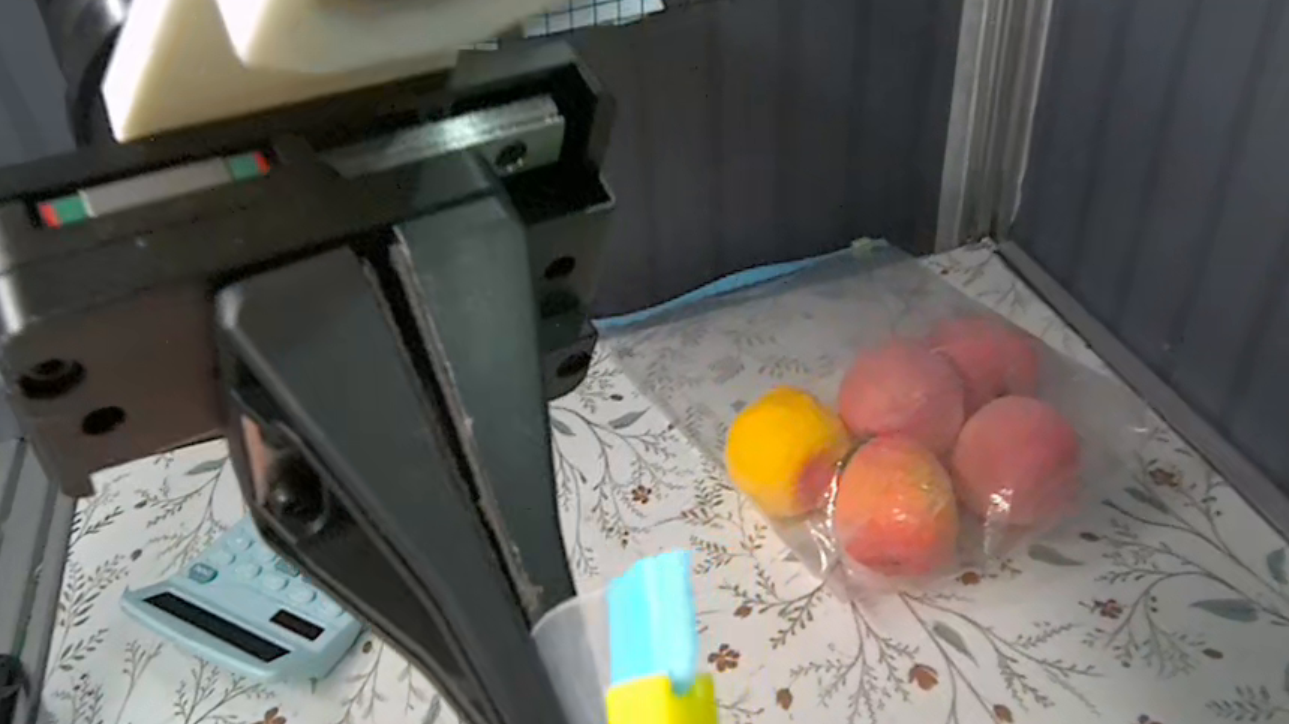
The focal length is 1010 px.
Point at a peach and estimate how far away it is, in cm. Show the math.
Position in the image: (898, 387)
Edges: (844, 378), (966, 407)
Size in the image = sqrt((966 - 844)^2 + (407 - 378)^2) = 125 px
True size ≈ 7.2 cm
Depth = focal length * true size / size in the image = 1010 * 7.2 / 125 = 58.2 cm
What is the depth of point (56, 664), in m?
0.59
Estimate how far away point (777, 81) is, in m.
0.75
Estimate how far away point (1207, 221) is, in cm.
63.1
